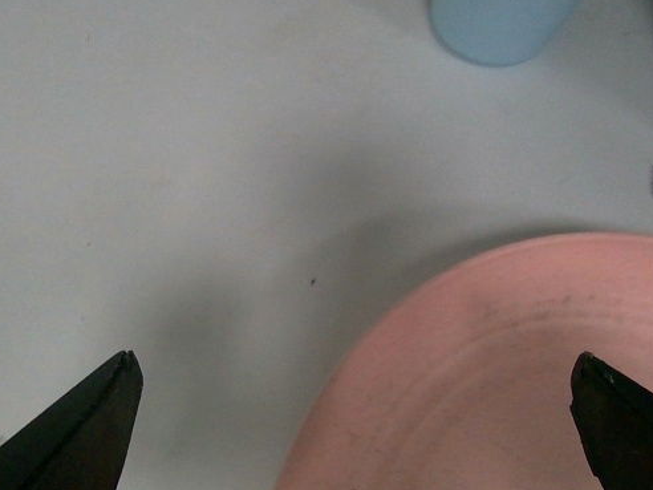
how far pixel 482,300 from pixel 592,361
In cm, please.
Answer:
7.9 cm.
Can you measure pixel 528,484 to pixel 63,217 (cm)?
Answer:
19.4 cm.
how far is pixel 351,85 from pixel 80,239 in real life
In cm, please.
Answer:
13.5 cm.
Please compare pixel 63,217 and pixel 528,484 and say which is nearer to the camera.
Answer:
Pixel 528,484.
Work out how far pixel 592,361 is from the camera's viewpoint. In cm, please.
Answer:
9.8 cm.
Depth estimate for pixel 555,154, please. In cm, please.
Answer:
23.1 cm.
